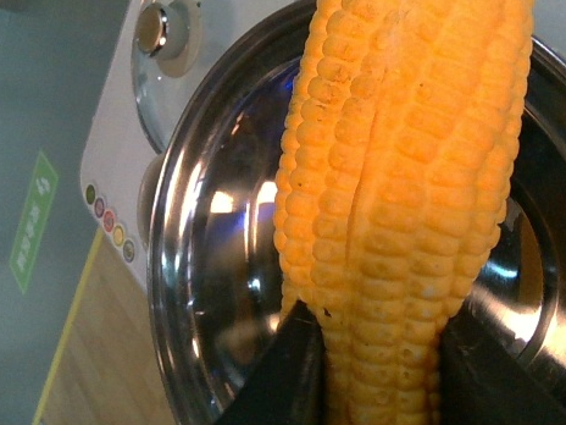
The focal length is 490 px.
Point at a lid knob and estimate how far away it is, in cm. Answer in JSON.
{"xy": [160, 29], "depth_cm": 40.0}
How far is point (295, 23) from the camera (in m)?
0.21
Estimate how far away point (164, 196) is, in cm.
26.5
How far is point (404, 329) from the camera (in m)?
0.08
